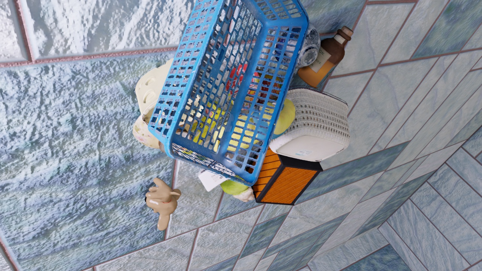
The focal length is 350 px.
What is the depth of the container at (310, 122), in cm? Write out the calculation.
Opposite edges: (269, 142), (349, 142)
Physical size ≈ 21.2 cm
Apparent size = 349 - 269 = 80 px
Depth = focal length * physical size / apparent size = 350 * 21.2 / 80 = 92.8 cm
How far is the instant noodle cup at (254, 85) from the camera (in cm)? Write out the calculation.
Opposite edges: (229, 76), (277, 96)
Physical size ≈ 12.1 cm
Apparent size = sqrt((277 - 229)^2 + (96 - 76)^2) = 52 px
Depth = focal length * physical size / apparent size = 350 * 12.1 / 52 = 81.4 cm
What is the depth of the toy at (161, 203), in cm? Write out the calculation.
Opposite edges: (178, 189), (158, 229)
Physical size ≈ 12.3 cm
Apparent size = sqrt((178 - 158)^2 + (229 - 189)^2) = 45 px
Depth = focal length * physical size / apparent size = 350 * 12.3 / 45 = 95.7 cm
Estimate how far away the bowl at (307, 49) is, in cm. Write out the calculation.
Opposite edges: (312, 25), (296, 69)
Physical size ≈ 10.7 cm
Apparent size = sqrt((312 - 296)^2 + (69 - 25)^2) = 47 px
Depth = focal length * physical size / apparent size = 350 * 10.7 / 47 = 79.7 cm
